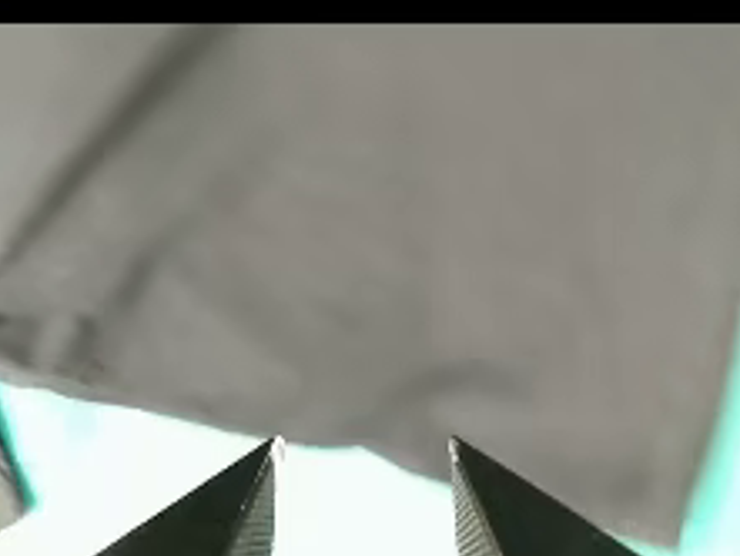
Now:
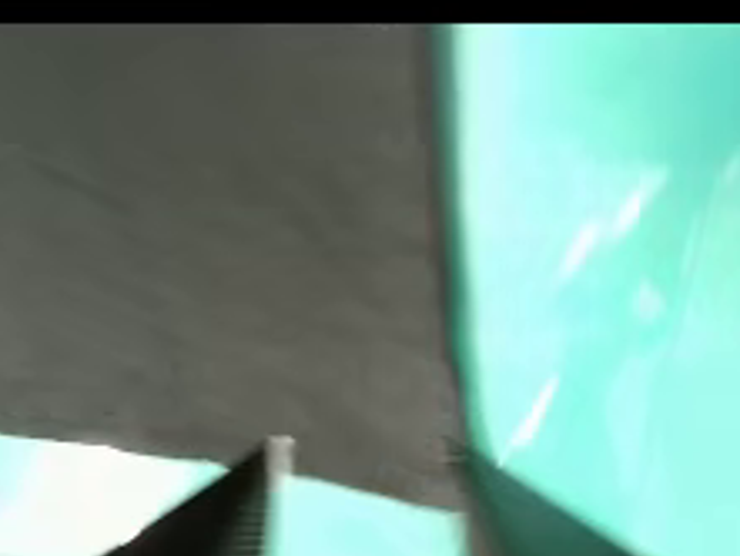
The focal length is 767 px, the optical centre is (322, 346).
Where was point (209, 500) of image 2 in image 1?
on the gripper
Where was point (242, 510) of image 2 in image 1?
on the gripper
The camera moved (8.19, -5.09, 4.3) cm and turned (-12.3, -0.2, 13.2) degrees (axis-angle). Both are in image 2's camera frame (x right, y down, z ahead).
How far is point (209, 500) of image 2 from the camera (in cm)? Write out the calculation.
Match in image 1: it moves with the camera, so can't triangulate
Depth ~ 13.2 cm
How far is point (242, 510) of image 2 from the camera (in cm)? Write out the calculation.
Match in image 1: it moves with the camera, so can't triangulate
Depth ~ 12.8 cm
